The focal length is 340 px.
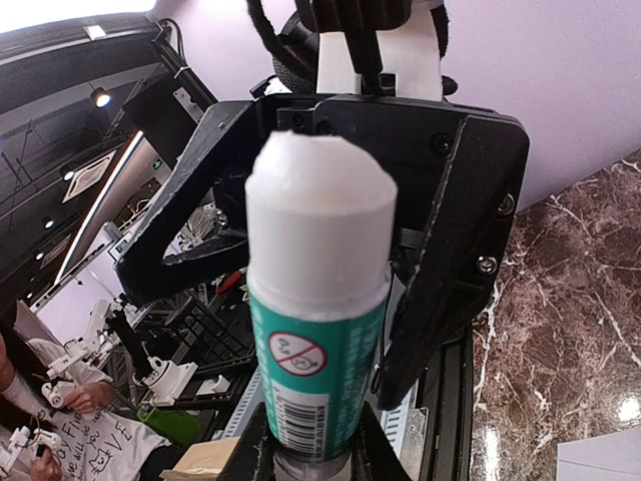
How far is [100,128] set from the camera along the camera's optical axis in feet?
12.429

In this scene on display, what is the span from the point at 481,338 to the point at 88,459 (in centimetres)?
94.1

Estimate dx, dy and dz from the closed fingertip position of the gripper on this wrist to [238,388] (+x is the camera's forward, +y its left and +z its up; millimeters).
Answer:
(629, 165, -282)

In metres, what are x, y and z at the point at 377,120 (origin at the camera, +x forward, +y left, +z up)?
(0.100, -0.020, 0.037)

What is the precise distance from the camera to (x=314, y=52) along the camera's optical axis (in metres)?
0.173

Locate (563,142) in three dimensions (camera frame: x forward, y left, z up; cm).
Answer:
(48.4, -45.2, 17.6)

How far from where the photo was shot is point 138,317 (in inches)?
121.59

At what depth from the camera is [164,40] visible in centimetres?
60.9

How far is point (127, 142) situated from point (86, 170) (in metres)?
0.734

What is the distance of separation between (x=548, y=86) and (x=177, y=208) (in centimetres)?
63.3

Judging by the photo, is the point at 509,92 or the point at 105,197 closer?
the point at 509,92

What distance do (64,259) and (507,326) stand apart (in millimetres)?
5206

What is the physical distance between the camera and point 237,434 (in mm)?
574

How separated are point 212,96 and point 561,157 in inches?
27.84

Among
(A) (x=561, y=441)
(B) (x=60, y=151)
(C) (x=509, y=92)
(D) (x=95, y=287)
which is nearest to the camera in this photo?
(A) (x=561, y=441)

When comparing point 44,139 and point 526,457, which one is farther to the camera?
point 44,139

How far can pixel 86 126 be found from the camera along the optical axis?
137.94 inches

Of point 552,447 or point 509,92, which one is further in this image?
point 509,92

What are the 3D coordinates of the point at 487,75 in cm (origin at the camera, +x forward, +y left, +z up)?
(48.7, -30.0, 28.2)

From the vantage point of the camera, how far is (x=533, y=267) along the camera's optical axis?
1.431 feet

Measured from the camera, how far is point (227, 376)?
0.792 meters

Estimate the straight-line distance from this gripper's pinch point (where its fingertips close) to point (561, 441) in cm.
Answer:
30.8

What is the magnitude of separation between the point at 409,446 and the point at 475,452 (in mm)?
85

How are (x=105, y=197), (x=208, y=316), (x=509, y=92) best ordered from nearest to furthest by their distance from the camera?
(x=509, y=92) < (x=208, y=316) < (x=105, y=197)

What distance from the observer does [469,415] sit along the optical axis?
0.332 metres

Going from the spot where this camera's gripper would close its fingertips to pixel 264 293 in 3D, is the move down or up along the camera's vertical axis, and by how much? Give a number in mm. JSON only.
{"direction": "up", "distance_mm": 44}

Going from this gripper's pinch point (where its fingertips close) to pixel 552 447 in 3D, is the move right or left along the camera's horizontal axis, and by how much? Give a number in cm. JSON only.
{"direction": "right", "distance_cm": 23.1}
